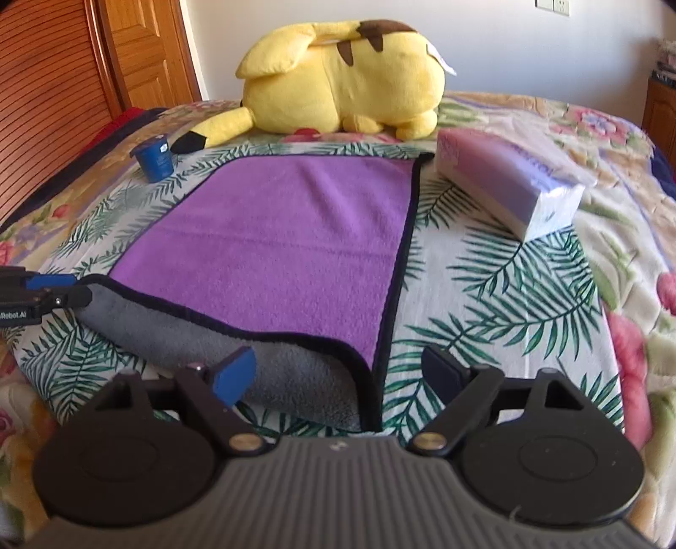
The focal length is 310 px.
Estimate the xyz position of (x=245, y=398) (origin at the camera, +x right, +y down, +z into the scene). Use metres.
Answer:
(-0.054, 0.069, 0.164)

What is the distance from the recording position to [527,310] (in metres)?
0.20

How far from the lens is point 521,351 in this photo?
0.581ft

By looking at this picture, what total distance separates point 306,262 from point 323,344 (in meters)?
0.10

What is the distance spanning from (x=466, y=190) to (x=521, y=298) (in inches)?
5.78

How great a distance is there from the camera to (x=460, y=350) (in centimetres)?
18.5

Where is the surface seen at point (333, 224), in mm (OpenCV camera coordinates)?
(-6, -47, 279)

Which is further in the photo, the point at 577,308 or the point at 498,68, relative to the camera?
the point at 498,68

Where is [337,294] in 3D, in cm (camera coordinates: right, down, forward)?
(-0.1, 1.2, 22.4)

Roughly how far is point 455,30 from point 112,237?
4.903ft

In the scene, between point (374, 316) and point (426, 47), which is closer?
point (374, 316)

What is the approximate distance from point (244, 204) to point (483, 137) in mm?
267

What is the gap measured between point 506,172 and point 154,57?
1793 mm

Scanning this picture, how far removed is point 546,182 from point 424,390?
0.20m

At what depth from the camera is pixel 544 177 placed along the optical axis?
0.22 meters

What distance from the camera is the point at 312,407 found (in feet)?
0.48

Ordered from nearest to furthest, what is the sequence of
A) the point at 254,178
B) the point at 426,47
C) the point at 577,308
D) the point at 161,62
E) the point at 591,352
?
the point at 591,352 < the point at 577,308 < the point at 254,178 < the point at 426,47 < the point at 161,62

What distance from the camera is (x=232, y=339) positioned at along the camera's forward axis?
19.5 centimetres

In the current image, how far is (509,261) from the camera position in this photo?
235mm

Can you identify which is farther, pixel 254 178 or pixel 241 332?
pixel 254 178

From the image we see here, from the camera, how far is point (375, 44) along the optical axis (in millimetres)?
419

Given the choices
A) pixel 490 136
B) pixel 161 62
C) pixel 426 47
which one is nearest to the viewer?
pixel 490 136

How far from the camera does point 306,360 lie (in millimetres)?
165
